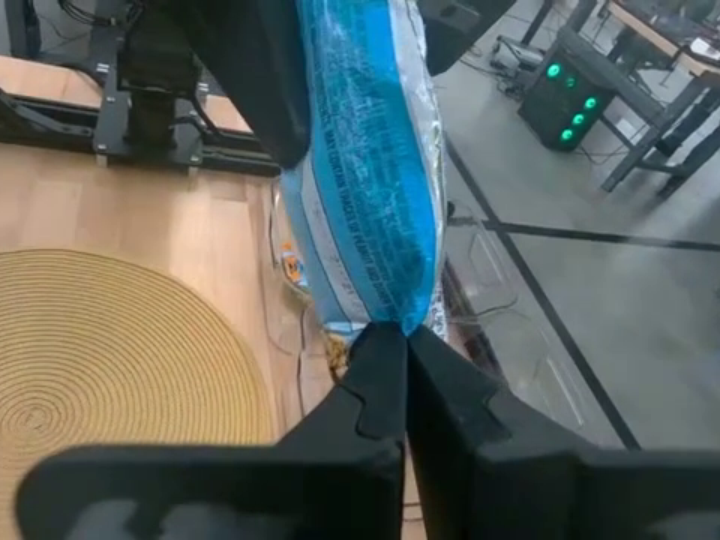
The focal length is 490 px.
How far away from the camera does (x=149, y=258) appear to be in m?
0.509

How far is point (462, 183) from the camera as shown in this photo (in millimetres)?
2726

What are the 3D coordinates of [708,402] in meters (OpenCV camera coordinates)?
(1.527, 0.582, 2.147)

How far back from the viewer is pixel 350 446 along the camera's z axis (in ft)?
0.190

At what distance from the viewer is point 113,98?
2.018 feet

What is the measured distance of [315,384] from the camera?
481mm

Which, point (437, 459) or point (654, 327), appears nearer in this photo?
point (437, 459)

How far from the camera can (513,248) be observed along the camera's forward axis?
245.0cm

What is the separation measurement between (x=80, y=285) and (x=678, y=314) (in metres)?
2.891

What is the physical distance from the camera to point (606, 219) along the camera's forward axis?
10.014 ft

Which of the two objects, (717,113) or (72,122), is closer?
(72,122)

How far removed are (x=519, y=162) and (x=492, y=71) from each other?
146.7 centimetres

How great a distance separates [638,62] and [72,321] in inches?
156.01

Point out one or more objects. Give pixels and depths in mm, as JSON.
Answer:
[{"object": "blue granola bar", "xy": [366, 165], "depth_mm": 103}]

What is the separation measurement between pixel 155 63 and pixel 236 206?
184mm

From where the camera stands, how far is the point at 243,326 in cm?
49.6

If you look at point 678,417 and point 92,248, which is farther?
point 678,417

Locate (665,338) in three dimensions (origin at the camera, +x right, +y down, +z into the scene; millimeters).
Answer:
(1484, 332, 2383)
